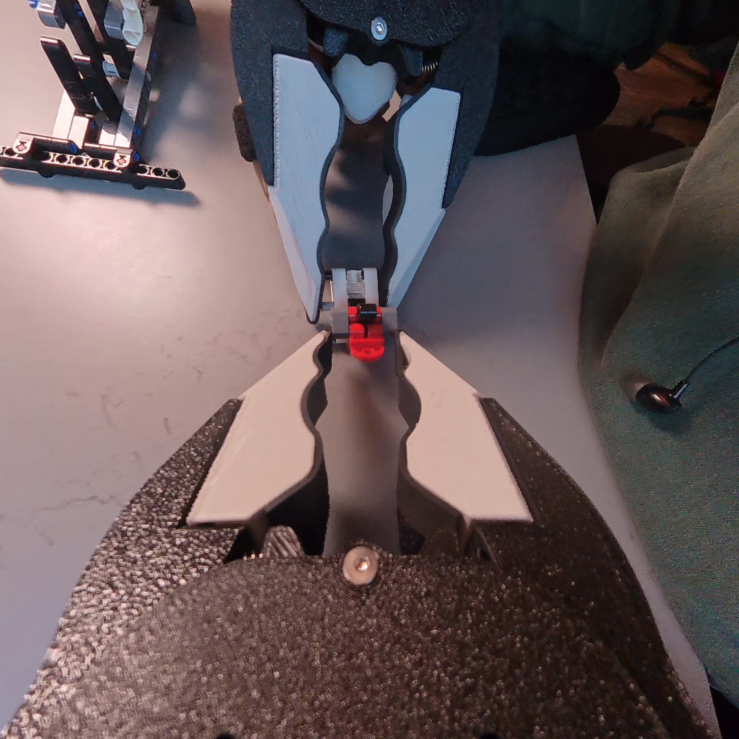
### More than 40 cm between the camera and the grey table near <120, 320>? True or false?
false

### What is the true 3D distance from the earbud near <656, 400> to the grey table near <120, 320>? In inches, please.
Straight line: 10.2 in.

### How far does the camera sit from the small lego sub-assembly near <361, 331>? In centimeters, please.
14.6 cm, roughly.

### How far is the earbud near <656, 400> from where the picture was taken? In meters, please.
The camera is 0.140 m from the earbud near <656, 400>.

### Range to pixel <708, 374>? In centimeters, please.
It's 12.9 cm away.

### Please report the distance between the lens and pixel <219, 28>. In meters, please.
0.230 m from the camera.

